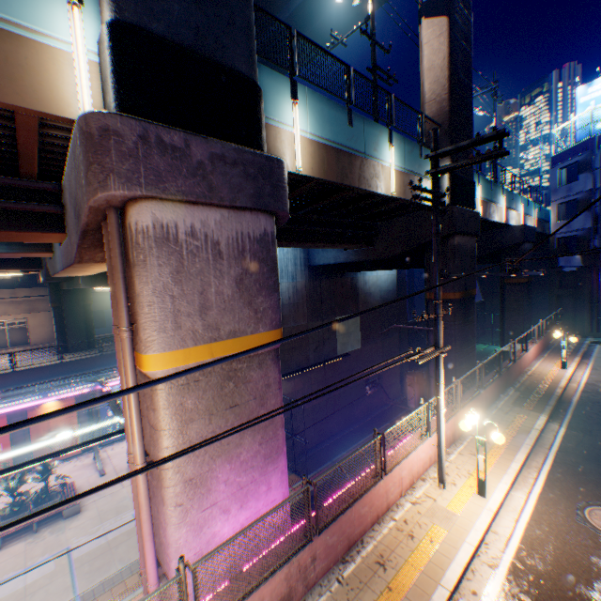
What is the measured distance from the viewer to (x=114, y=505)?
17.1 metres

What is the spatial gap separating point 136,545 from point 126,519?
7.00ft

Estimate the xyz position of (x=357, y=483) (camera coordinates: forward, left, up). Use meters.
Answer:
(7.69, -1.45, -4.67)

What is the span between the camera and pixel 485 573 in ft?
21.1

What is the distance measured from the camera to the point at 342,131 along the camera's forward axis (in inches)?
390

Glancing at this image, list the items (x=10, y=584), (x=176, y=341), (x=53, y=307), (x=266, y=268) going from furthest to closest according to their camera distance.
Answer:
(x=53, y=307)
(x=10, y=584)
(x=266, y=268)
(x=176, y=341)

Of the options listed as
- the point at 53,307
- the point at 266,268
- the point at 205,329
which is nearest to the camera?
the point at 205,329

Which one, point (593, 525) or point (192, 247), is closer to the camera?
point (192, 247)

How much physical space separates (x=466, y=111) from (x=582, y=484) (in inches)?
641

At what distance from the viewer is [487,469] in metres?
9.41

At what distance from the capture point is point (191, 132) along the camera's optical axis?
5.78m

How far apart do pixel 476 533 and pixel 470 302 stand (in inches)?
458

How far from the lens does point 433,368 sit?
14.4 meters

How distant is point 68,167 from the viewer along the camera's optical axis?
6523mm

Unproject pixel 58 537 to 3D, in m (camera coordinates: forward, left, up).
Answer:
(15.12, 12.17, -11.93)

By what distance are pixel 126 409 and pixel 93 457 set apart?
71.4 feet

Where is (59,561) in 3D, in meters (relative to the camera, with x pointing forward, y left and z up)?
(13.81, 11.07, -11.98)

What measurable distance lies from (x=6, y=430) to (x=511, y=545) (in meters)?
9.94

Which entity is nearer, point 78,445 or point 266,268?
point 266,268

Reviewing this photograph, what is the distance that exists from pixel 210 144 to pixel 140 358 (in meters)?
4.44

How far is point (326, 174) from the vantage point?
31.2 ft

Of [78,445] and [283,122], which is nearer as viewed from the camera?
[283,122]

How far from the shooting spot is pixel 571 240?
86.1 feet
